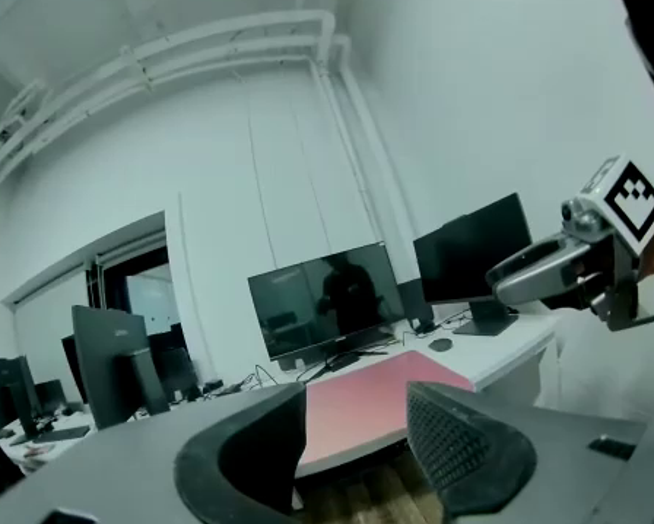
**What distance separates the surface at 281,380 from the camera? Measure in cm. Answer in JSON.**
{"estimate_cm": 87.2}

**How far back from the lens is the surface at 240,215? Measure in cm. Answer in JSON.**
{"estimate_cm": 119.9}

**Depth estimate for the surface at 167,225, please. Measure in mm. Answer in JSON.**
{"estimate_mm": 1137}

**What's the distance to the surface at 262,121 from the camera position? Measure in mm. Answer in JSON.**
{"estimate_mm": 1329}

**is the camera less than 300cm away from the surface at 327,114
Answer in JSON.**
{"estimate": true}

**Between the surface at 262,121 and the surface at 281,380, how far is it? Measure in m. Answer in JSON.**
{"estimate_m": 1.511}

